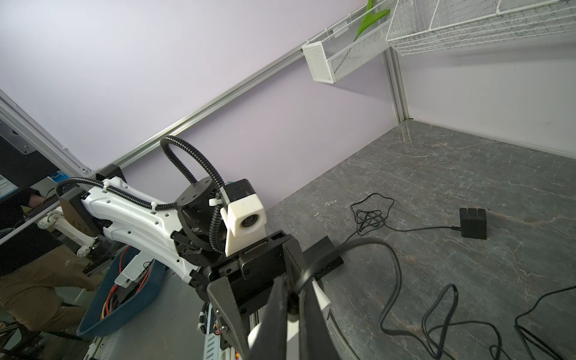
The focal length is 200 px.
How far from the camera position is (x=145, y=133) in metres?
0.61

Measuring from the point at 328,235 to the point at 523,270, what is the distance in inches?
13.50

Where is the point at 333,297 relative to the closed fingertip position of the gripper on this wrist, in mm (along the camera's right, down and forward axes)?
(87, 185, 315)

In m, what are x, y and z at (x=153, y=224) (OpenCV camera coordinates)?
(-0.236, 0.083, 0.345)

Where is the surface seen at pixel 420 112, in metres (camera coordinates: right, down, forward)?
(0.466, -0.204, 0.731)

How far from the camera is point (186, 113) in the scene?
617 mm

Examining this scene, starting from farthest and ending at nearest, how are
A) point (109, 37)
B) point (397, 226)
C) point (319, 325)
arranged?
point (109, 37) > point (397, 226) > point (319, 325)

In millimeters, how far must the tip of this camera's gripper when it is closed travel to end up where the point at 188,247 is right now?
297

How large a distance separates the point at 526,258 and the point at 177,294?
2.723ft

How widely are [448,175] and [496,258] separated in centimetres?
21.2

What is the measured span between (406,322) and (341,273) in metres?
0.14

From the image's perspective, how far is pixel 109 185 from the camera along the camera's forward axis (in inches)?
14.82

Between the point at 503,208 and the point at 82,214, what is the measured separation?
76.3 cm

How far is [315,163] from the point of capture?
0.80 meters

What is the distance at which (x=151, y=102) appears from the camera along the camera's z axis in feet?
1.92

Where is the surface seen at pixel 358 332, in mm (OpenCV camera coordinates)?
(115, 257, 347)

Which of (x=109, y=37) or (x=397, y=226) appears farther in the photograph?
(x=109, y=37)

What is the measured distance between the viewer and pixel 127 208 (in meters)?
0.36

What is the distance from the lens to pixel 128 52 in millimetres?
535

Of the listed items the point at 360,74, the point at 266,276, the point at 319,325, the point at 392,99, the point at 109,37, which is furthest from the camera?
the point at 392,99

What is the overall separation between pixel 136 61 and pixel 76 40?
0.13 metres

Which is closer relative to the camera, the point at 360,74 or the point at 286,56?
the point at 286,56

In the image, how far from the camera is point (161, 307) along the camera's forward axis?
0.63m

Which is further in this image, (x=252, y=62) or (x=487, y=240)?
(x=252, y=62)

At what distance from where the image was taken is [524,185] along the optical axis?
15.63 inches

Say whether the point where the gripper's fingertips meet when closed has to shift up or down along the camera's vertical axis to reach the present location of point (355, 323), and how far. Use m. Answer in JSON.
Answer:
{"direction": "down", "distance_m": 0.200}

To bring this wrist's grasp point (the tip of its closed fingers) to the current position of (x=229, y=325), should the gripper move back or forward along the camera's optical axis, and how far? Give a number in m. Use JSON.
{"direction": "forward", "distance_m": 0.086}
